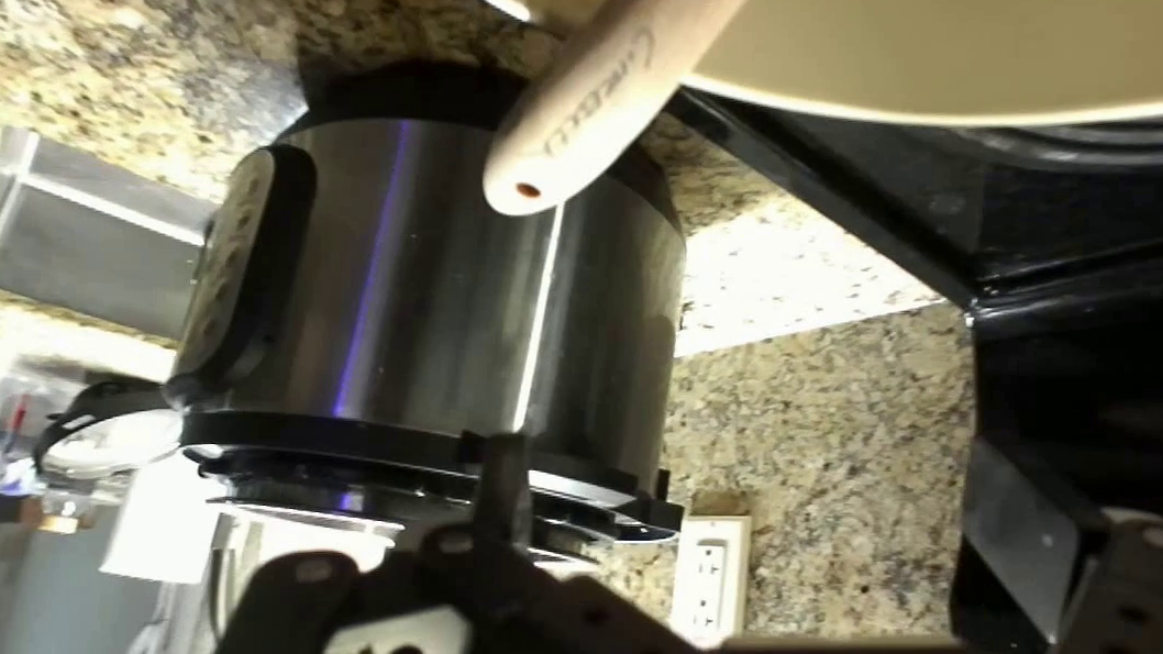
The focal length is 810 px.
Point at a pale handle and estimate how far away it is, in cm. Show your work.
Pixel: (589, 104)
Opposite edges: (562, 46), (650, 120)
Size in the image = √((650 - 562)² + (120 - 46)²) = 115 px
True size ≈ 2.1 cm
Depth = focal length · true size / size in the image = 810 · 2.1 / 115 = 14.8 cm
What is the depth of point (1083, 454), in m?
0.359
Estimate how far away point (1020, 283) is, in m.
0.377
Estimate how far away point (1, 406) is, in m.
1.309
